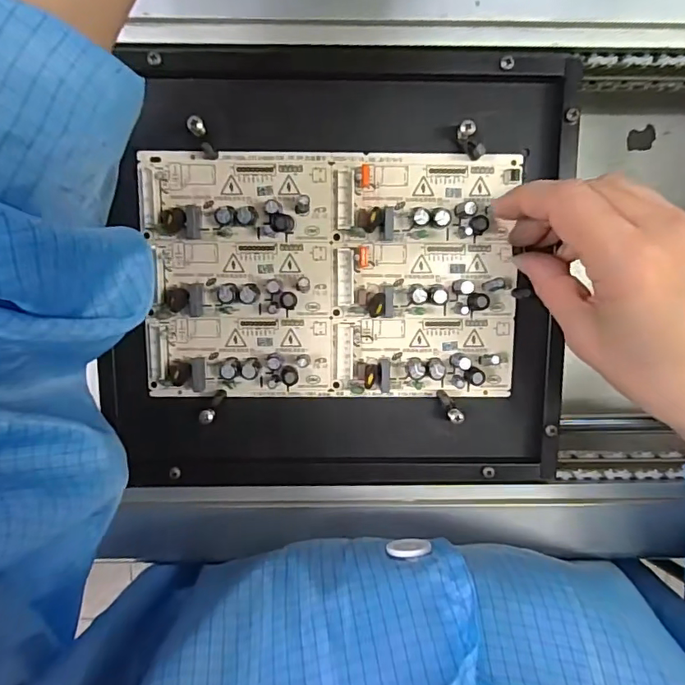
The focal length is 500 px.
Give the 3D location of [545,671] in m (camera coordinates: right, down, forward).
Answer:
(0.072, 0.117, 0.178)

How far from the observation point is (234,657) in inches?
7.51

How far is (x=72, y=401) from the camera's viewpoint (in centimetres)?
25.3

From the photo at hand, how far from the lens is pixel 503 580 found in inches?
8.26

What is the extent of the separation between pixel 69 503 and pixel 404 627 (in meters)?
0.129

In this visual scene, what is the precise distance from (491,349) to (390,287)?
0.070 m

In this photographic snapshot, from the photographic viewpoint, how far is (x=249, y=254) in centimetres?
28.2

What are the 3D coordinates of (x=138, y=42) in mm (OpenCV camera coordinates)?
(-102, -150, 249)

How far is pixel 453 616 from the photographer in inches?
7.49

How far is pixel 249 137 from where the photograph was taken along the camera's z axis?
0.276 metres

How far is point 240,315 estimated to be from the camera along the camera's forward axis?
0.286 m

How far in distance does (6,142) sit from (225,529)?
0.804ft

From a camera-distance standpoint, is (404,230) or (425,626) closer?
(425,626)

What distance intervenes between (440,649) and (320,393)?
14.7 cm

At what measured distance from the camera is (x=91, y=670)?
0.196 m

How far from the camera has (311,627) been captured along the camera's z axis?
19.1 centimetres

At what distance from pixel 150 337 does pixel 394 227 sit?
0.497ft

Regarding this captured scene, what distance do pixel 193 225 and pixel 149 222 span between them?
2.5cm

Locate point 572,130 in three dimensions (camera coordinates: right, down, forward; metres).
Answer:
(0.122, -0.112, 0.265)

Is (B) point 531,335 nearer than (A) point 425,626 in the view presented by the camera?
No

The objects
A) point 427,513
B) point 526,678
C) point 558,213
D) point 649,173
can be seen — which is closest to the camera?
point 526,678

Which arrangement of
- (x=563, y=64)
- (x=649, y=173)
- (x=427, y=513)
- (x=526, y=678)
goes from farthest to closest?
1. (x=649, y=173)
2. (x=427, y=513)
3. (x=563, y=64)
4. (x=526, y=678)

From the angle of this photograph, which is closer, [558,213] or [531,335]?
[558,213]
